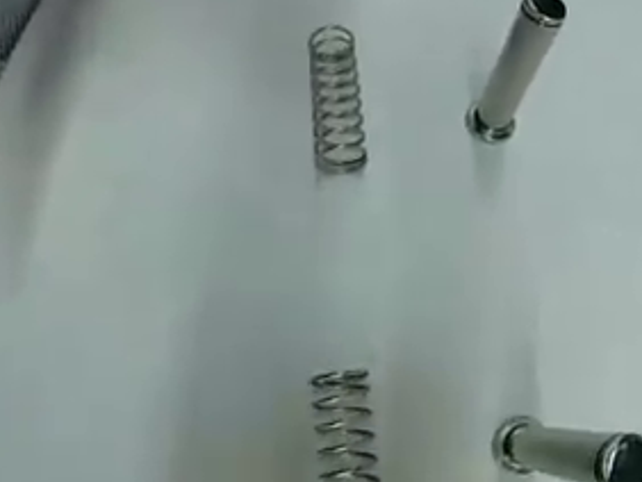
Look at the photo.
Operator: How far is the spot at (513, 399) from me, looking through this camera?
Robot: ~121 mm
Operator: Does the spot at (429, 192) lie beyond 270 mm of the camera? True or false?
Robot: False
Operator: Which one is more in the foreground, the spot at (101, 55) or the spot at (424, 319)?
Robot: The spot at (424, 319)
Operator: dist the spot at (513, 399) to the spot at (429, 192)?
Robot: ~66 mm
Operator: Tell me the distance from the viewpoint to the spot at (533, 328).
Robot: ~128 mm
